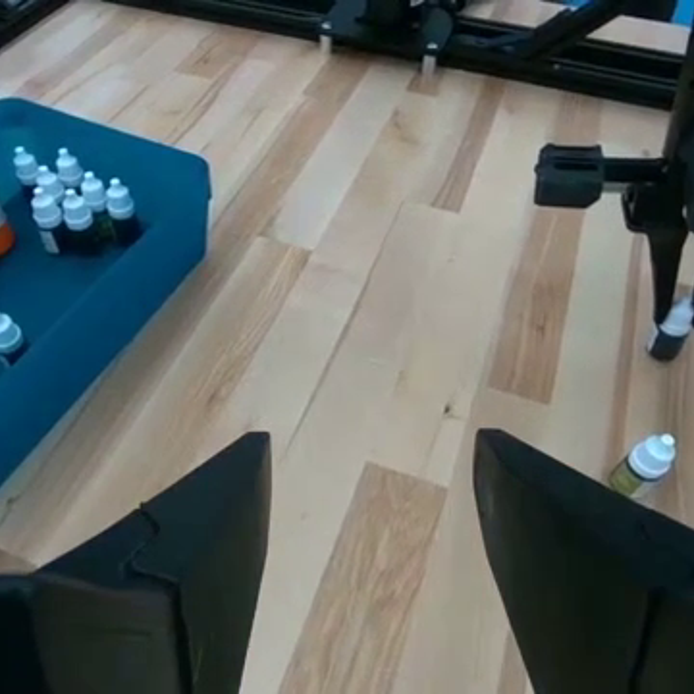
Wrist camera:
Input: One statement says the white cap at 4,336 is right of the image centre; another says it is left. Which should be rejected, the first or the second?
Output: the first
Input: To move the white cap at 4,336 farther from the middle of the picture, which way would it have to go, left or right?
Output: left
